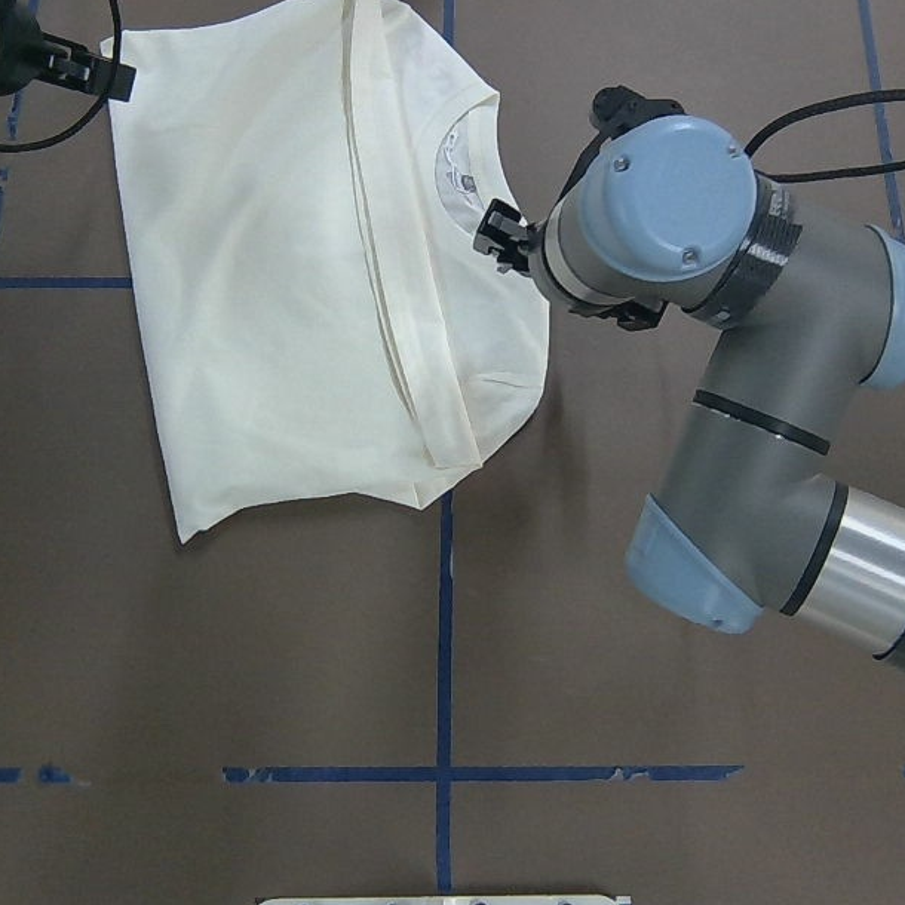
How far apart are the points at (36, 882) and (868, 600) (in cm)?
59.7
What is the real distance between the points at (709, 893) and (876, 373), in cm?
41.1
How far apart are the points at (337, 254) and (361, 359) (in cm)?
10.3
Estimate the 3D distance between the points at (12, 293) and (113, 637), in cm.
31.7
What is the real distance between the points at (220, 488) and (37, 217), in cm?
32.0
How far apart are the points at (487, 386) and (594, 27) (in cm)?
38.8
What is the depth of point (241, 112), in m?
0.939
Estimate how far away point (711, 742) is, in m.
0.767
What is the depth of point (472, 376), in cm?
86.3
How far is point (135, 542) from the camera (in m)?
0.818
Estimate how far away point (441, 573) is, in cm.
80.9
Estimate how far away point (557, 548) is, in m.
0.818
